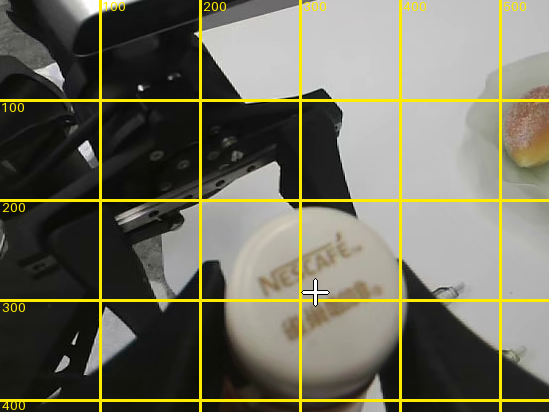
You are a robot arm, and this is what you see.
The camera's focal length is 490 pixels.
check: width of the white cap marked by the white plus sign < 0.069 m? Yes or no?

Yes.

